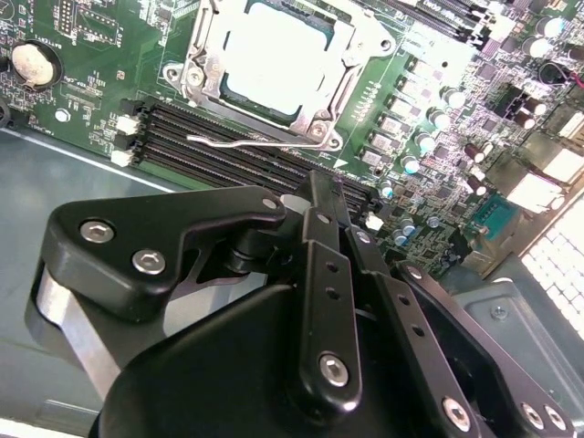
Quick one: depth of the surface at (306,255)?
0.095 meters
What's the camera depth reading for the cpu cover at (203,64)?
0.179 meters
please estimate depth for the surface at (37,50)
0.178 meters
